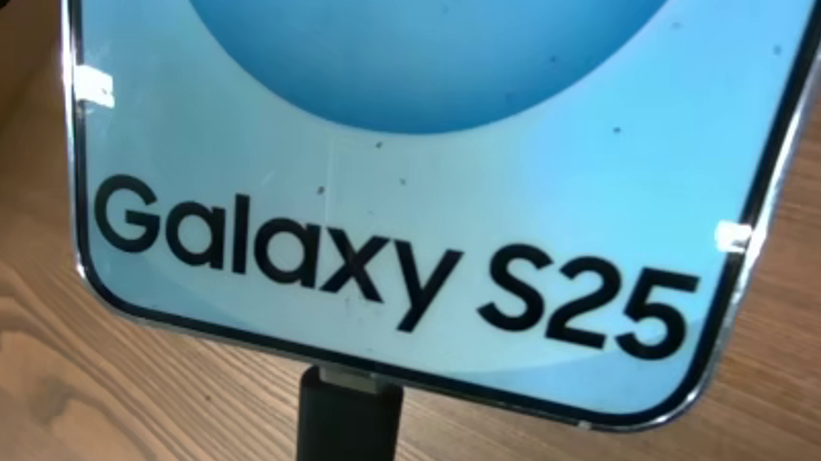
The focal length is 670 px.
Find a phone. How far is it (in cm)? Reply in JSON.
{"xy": [430, 158], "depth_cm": 6.2}
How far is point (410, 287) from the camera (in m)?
0.067
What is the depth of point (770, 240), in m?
0.382
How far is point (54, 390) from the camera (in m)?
0.592
